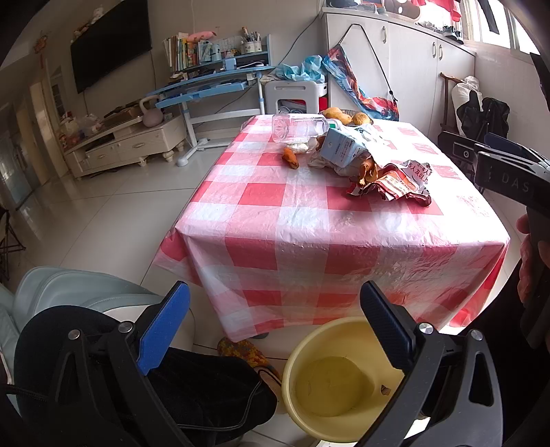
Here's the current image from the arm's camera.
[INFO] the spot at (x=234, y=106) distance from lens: 1434 mm
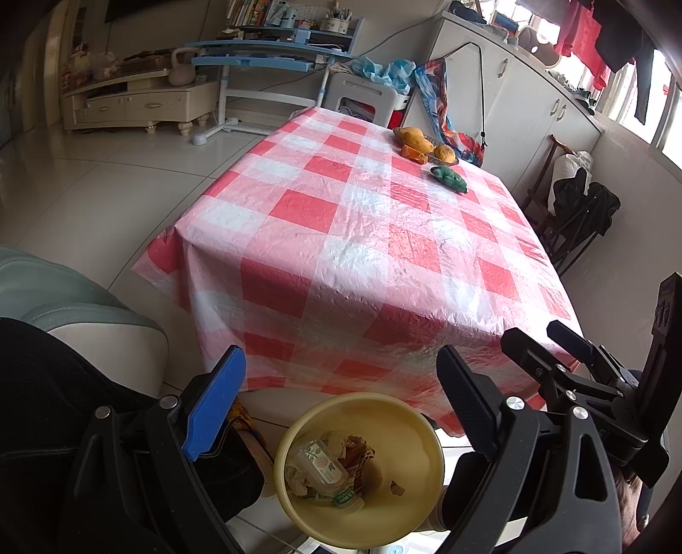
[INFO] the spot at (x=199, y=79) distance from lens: 1038 mm
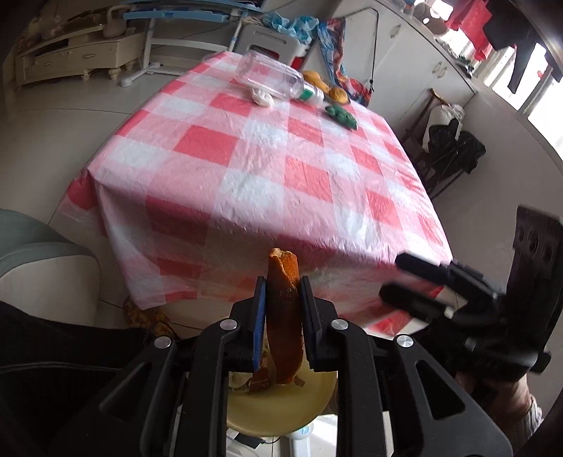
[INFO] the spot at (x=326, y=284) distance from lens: 262 mm
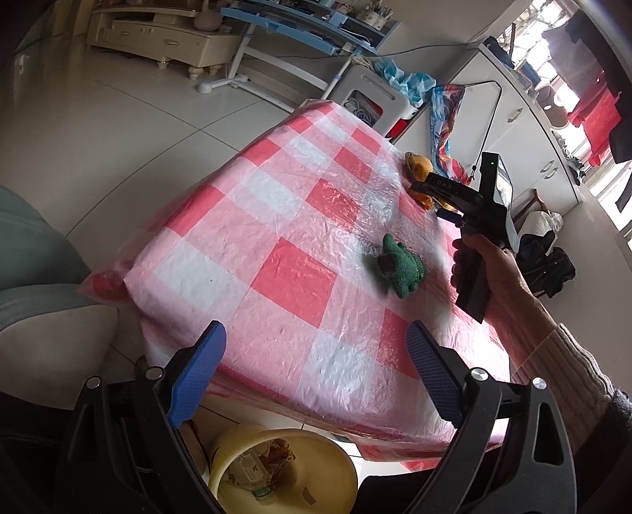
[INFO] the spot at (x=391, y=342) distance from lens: 195 mm
